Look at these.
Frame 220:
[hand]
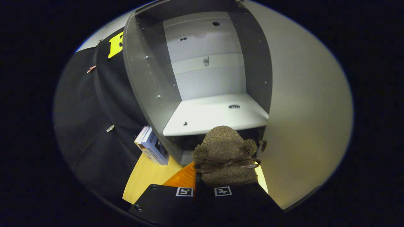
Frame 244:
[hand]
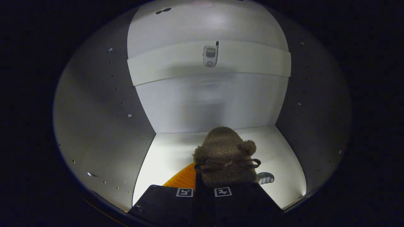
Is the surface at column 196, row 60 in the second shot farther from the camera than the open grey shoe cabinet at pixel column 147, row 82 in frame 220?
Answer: no
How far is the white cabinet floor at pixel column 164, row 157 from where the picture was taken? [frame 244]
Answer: 7.9 in
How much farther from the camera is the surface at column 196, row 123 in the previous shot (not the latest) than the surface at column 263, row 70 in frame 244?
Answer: 6.3 in
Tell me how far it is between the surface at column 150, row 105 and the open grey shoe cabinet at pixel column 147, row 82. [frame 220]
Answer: 3.3 in
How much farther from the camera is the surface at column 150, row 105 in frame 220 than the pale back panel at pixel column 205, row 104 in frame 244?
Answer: 2.3 in
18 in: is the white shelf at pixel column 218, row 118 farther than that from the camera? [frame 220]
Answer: no
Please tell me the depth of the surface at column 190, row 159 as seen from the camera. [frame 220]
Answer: 16.8 in
